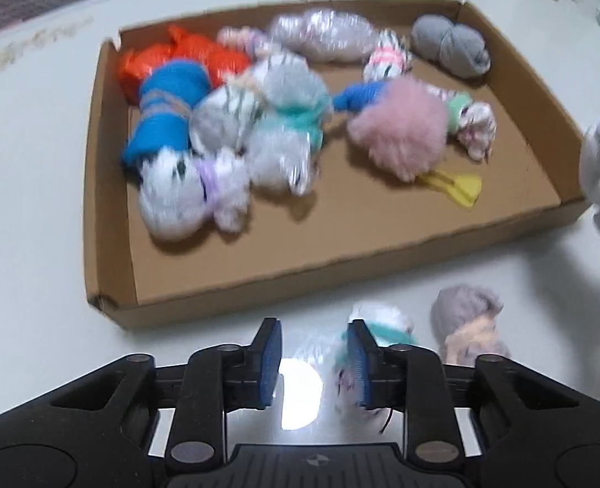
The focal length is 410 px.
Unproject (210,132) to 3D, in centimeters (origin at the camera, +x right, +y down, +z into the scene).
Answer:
(-5.7, -7.0, 25.1)

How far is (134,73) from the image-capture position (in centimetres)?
26.9

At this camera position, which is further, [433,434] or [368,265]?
[368,265]

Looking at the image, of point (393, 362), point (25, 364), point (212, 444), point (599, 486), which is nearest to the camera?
point (599, 486)

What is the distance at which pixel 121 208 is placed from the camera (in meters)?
0.239

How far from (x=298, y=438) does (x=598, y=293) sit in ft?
0.734

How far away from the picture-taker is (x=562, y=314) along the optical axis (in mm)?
228

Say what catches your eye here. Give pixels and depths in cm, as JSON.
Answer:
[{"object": "mauve roll", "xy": [468, 322], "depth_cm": 20.1}]

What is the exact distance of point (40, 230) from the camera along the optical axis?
24.9 centimetres

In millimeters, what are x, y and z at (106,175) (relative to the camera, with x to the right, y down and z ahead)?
(-115, -40, 224)

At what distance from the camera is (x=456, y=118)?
0.266 metres

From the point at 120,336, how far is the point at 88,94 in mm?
224

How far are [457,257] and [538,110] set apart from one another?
14.5 cm

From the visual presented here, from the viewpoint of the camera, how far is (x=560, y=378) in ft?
0.684

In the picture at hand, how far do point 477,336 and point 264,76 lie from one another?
0.198 metres

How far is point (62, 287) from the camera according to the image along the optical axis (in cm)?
23.0

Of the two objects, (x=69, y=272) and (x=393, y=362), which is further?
(x=69, y=272)

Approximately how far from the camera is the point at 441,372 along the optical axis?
9.2cm
